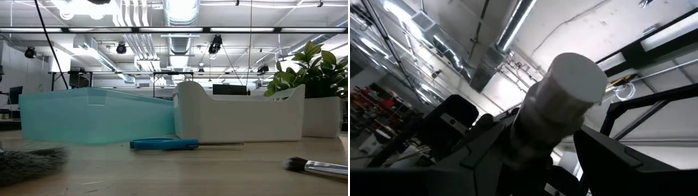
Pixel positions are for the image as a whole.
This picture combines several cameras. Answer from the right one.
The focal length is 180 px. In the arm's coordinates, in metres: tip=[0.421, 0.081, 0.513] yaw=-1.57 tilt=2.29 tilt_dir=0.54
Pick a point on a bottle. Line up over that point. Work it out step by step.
Bottle: pixel (559, 103)
Where the gripper would land: (529, 151)
Gap right in the image ≈ 0.005 m
Gap up in the image ≈ -0.043 m (as if seen from straight overhead; perspective puts the point's pixel above the landing spot)
Image right, in the arm's axes = (cos(yaw), sin(yaw)) = (cos(-1.57), sin(-1.57)) = (0.001, -1.000)
Image up, in the arm's axes = (-sin(yaw), cos(yaw)) = (1.000, 0.001)
Move = gap right · image right + gap up · image up = 0.005 · (0.001, -1.000) + (-0.043) · (1.000, 0.001) = (-0.043, -0.005) m
Goal = tip + move = (0.421, 0.081) + (-0.043, -0.005) = (0.378, 0.076) m
Distance to move = √((-0.043)² + (-0.005)²) = 0.043 m
Lined up to begin with (within 0.02 m)? 0.043 ≥ 0.02, so no
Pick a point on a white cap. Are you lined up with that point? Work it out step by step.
White cap: pixel (574, 79)
Where the gripper would land: (529, 151)
Gap right in the image ≈ 0.006 m
Gap up in the image ≈ -0.048 m (as if seen from straight overhead; perspective puts the point's pixel above the landing spot)
Image right, in the arm's axes = (cos(yaw), sin(yaw)) = (cos(-1.57), sin(-1.57)) = (0.001, -1.000)
Image up, in the arm's axes = (-sin(yaw), cos(yaw)) = (1.000, 0.001)
Move = gap right · image right + gap up · image up = 0.006 · (0.001, -1.000) + (-0.048) · (1.000, 0.001) = (-0.048, -0.006) m
Goal = tip + move = (0.421, 0.081) + (-0.048, -0.006) = (0.373, 0.075) m
Distance to move = √((-0.048)² + (-0.006)²) = 0.048 m
Lined up (within 0.02 m)? 0.048 ≥ 0.02, so no
